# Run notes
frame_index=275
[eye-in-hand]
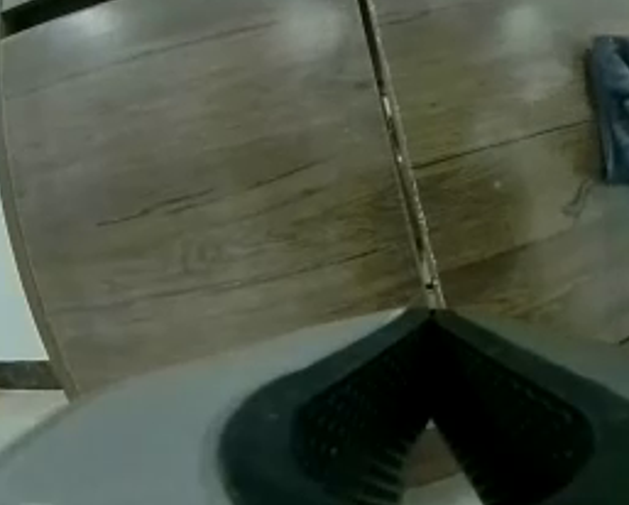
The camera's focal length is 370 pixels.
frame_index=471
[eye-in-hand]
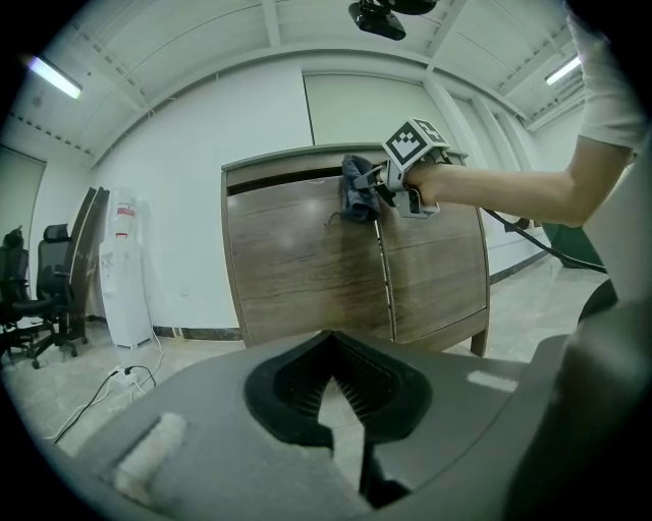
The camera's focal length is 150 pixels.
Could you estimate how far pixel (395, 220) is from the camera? 36.0 cm.
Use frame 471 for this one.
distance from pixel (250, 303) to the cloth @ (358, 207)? Somewhere around 33.6 cm.
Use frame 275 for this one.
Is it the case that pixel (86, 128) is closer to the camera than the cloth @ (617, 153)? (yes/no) No
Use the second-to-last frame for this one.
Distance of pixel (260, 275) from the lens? Depth: 33.2 cm.
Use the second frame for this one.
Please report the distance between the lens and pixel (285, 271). Around 34.6 cm.
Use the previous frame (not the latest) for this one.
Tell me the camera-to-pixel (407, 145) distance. 29.3 cm, roughly.
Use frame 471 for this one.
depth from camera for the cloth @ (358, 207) The cloth @ (358, 207) sits about 31.6 cm away.
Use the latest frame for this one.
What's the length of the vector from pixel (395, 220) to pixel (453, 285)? Looks like 25.6 cm.
